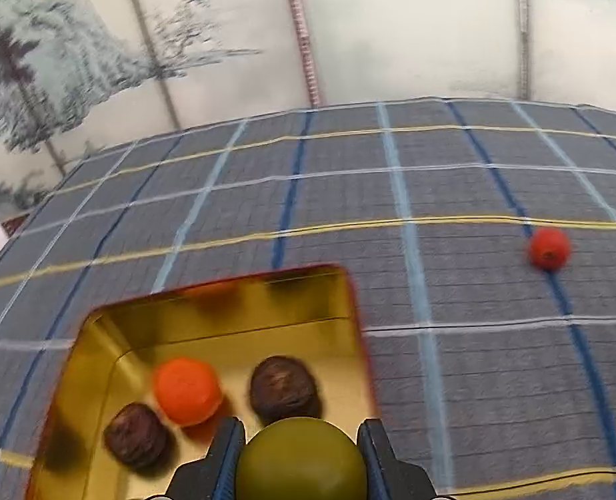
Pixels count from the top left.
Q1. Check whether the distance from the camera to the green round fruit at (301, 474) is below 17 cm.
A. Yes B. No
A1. A.

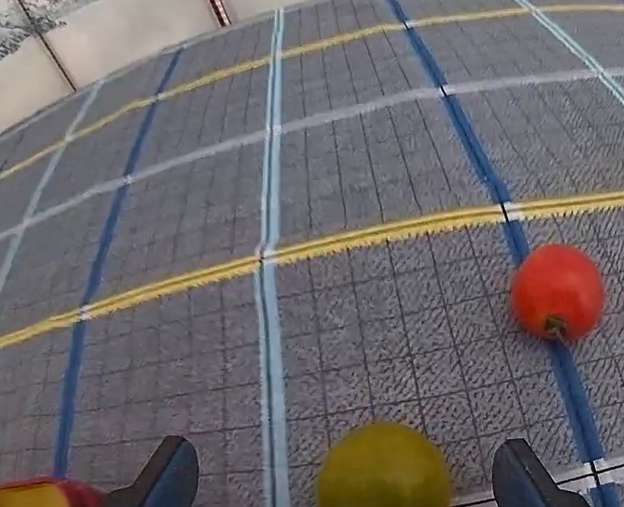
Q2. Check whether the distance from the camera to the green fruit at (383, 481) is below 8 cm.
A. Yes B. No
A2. B.

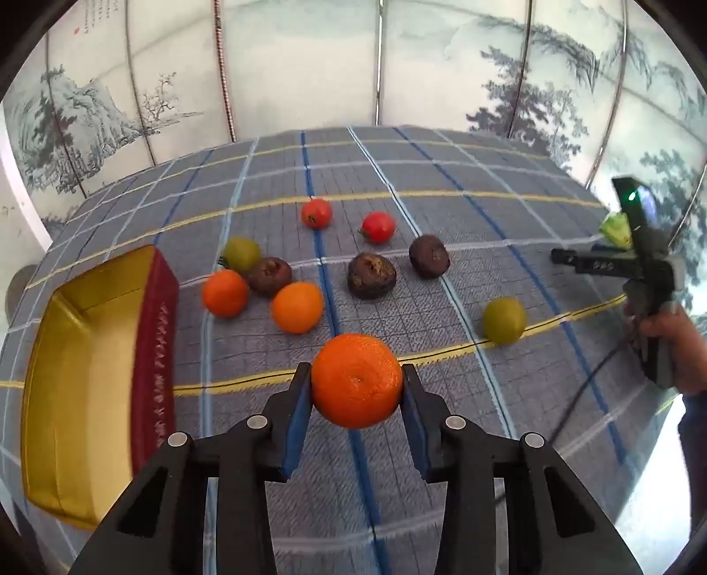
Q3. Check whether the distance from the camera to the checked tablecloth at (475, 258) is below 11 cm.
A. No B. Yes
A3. A.

